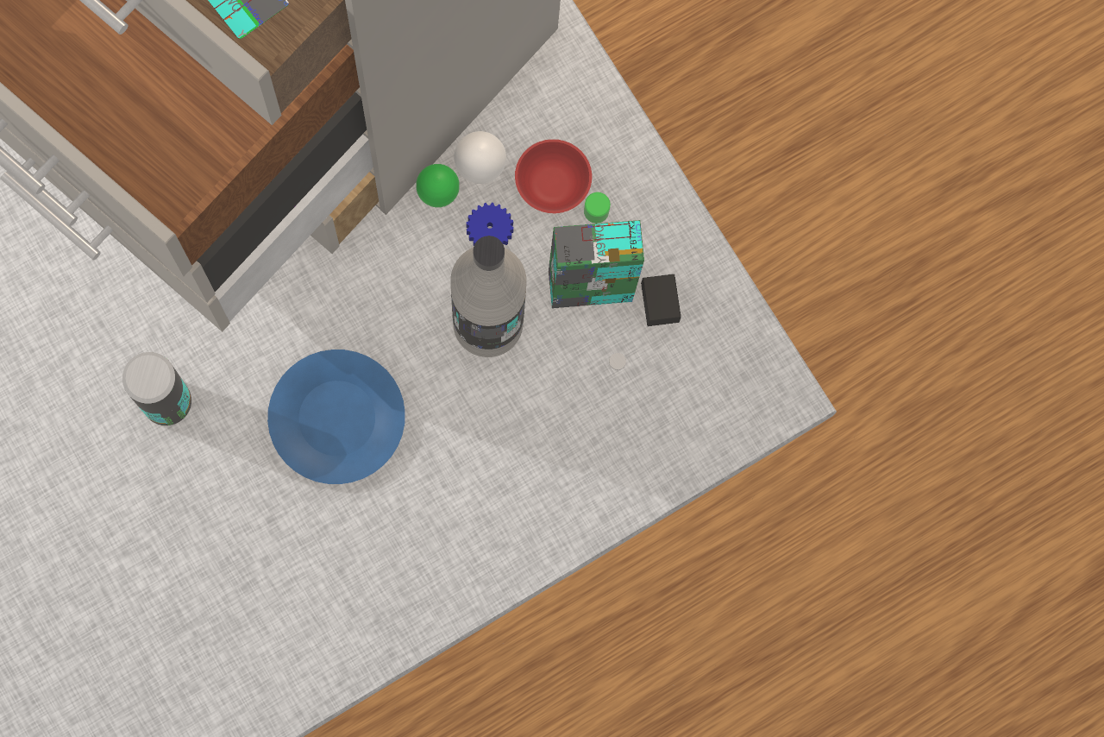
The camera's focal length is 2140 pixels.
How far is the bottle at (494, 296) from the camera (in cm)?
214.0
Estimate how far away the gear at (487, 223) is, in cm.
237.3
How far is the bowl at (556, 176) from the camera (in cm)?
233.7
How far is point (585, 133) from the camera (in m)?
2.364
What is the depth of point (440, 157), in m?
2.353
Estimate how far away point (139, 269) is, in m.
2.316
